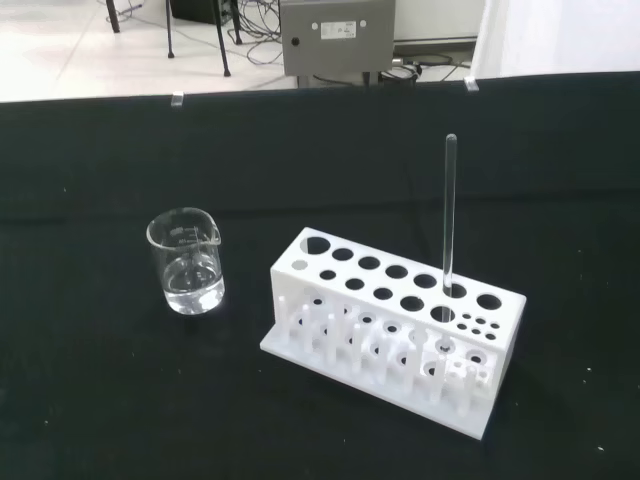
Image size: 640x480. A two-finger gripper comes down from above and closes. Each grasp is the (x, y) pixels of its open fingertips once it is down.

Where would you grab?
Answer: [[142, 258], [229, 239]]

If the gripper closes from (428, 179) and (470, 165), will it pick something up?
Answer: Yes

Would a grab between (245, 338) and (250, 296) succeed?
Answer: No

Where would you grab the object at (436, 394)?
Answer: [[431, 180], [440, 159]]

